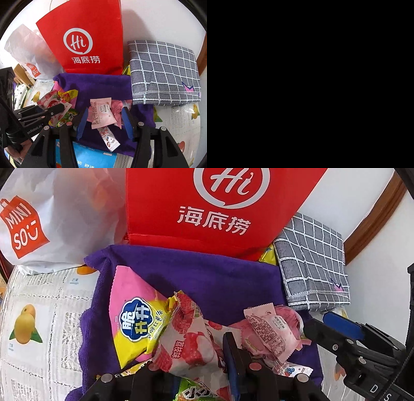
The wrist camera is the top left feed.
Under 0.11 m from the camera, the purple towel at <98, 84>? no
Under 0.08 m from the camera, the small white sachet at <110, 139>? no
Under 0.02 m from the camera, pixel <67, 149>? no
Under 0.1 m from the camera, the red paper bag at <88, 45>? no
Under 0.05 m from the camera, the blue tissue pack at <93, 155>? no
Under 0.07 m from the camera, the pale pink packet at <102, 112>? no
